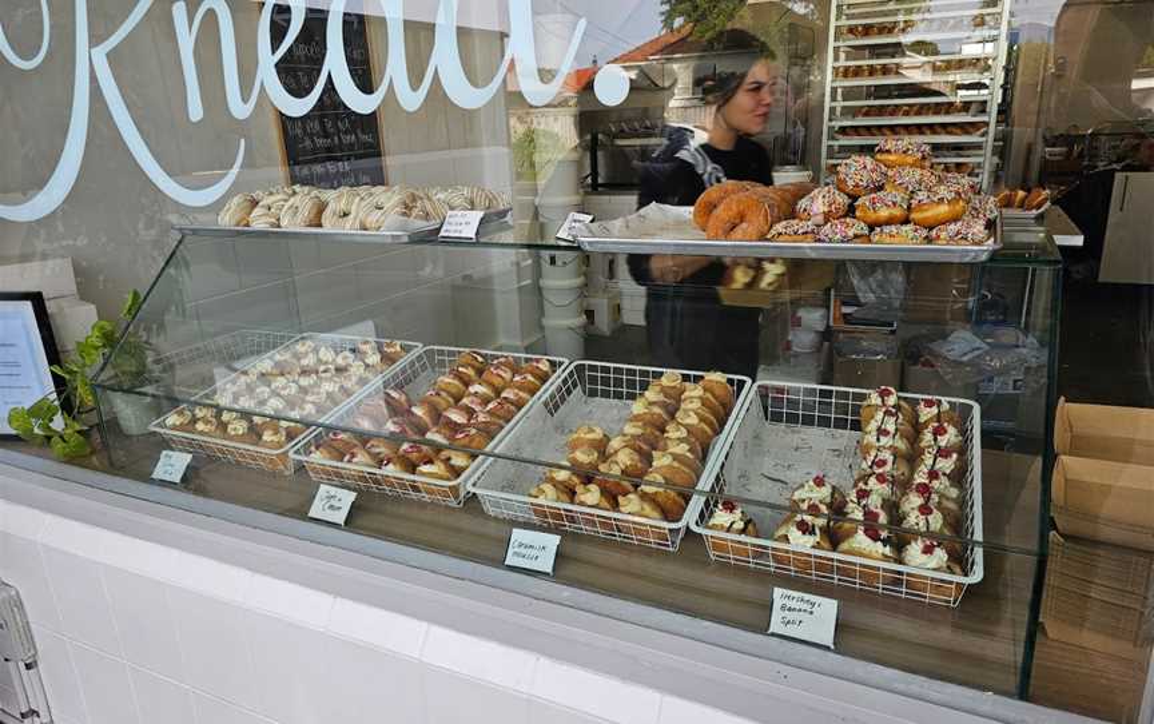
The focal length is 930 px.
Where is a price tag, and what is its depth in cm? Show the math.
Pixel: (804, 616)
Edges: (774, 605), (836, 628)
Size in the image = sqrt((836 - 774)^2 + (628 - 605)^2) = 66 px
Real size ≈ 8.5 cm
Depth = focal length * real size / size in the image = 930 * 8.5 / 66 = 119.8 cm
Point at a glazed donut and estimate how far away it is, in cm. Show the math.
Pixel: (741, 218)
Edges: (705, 229), (775, 209)
Size in the image = sqrt((775 - 705)^2 + (229 - 209)^2) = 73 px
Real size ≈ 11.6 cm
Depth = focal length * real size / size in the image = 930 * 11.6 / 73 = 147.8 cm
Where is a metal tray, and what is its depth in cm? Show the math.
Pixel: (802, 249)
Edges: (577, 241), (998, 249)
Size in the image = sqrt((998 - 577)^2 + (249 - 241)^2) = 421 px
Real size ≈ 64.5 cm
Depth = focal length * real size / size in the image = 930 * 64.5 / 421 = 142.5 cm
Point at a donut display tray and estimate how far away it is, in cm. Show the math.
Pixel: (830, 452)
Edges: (731, 446), (982, 559)
Size in the image = sqrt((982 - 731)^2 + (559 - 446)^2) = 275 px
Real size ≈ 43.7 cm
Depth = focal length * real size / size in the image = 930 * 43.7 / 275 = 147.8 cm
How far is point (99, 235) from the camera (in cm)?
218.3
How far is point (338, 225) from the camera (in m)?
1.791
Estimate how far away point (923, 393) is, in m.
1.510
